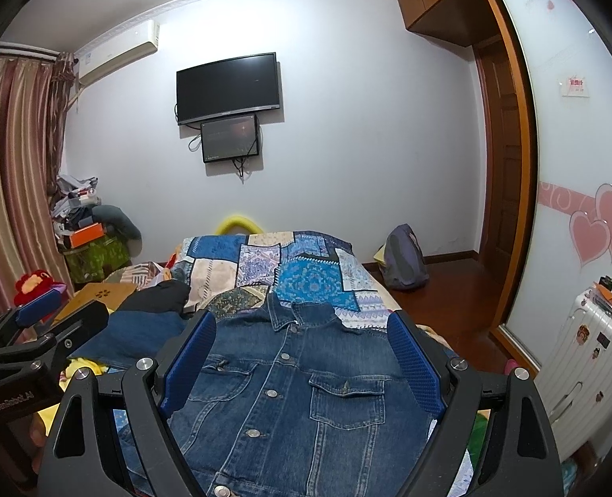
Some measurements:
From the lens, the wall television at x=228, y=89 is about 4 feet away.
The point at x=95, y=248 sits 4 feet from the camera.
As for the point at x=369, y=251 and the point at x=332, y=366, the farther away is the point at x=369, y=251.
The distance between the lens and the point at x=118, y=128 is 4 feet.
Relative to the camera, the point at x=452, y=280 sits at a depth of 5 feet.
